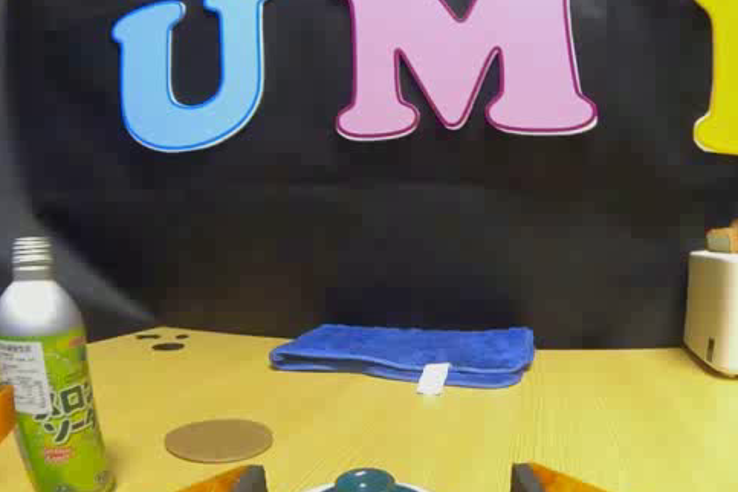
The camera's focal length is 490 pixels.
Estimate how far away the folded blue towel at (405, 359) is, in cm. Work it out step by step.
Real size ≈ 36.5 cm
Edge pixels: (269, 357), (532, 361)
Size in pixels = sqrt((532 - 269)^2 + (361 - 357)^2) = 263 px
Distance from the camera = focal length * real size / size in pixels = 490 * 36.5 / 263 = 68.0 cm
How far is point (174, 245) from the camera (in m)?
0.81
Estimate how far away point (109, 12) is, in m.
0.69
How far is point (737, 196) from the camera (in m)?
0.60
